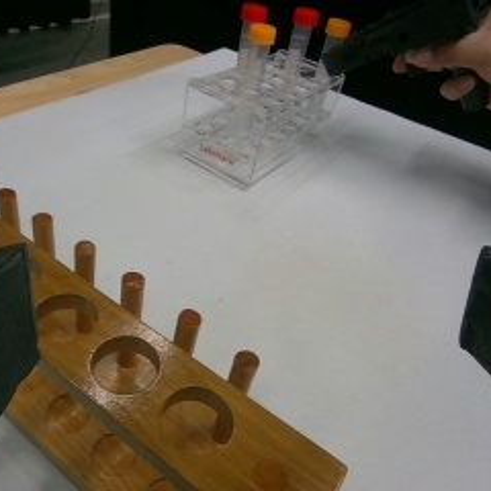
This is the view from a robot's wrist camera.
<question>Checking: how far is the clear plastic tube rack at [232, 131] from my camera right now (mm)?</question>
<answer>383</answer>
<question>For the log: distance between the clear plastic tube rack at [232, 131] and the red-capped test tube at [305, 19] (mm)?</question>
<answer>125</answer>
